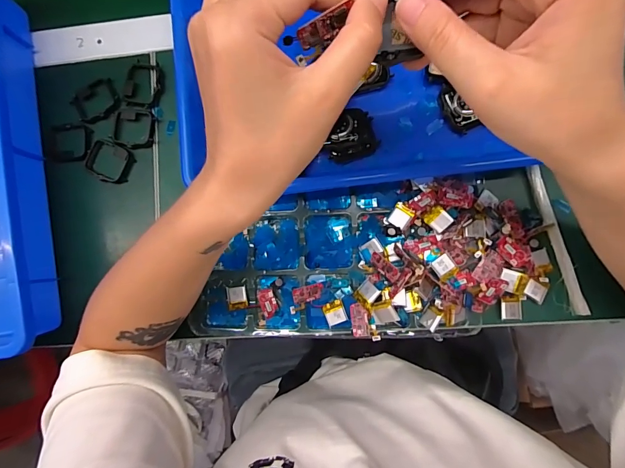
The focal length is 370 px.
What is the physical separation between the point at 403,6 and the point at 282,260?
9.14 inches

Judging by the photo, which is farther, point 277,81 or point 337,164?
point 337,164

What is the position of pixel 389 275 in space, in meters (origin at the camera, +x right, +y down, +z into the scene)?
(0.067, 0.037, 0.320)

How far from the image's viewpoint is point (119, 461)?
220 mm

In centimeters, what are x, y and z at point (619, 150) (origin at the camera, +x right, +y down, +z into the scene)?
(13.6, -3.7, 16.5)

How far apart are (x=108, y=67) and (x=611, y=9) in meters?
0.412

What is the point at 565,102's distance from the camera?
0.493 feet

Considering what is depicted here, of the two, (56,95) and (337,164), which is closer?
(337,164)

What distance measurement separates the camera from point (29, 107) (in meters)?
0.368

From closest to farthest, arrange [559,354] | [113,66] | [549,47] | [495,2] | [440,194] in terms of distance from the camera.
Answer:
[549,47] → [495,2] → [440,194] → [113,66] → [559,354]

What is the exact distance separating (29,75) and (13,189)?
13.8cm

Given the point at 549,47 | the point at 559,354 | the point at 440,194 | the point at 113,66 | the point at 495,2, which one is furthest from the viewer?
the point at 559,354

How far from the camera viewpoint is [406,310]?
32.5cm

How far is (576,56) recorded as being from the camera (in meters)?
0.142

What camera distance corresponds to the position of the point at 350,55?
0.155 meters

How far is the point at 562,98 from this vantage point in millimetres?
150

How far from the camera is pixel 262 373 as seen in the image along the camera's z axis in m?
0.520

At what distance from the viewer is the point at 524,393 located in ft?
2.357

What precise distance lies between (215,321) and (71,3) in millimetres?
1515

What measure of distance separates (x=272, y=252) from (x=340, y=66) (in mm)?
217

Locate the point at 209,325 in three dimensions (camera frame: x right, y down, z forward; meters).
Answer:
(-0.098, 0.087, 0.346)

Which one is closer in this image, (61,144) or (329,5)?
(329,5)

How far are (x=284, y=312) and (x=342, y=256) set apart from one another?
0.254 feet
